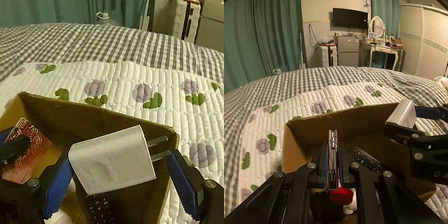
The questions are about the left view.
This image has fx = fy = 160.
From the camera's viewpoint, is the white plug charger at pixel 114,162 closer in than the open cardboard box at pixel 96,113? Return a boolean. true
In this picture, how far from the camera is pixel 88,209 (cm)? about 19.9 cm
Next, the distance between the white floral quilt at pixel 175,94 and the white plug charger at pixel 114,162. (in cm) about 25.8 cm
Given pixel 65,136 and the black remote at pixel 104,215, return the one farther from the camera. pixel 65,136
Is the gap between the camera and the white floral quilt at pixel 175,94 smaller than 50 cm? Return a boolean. true
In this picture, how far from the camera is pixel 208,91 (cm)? about 31.1 cm
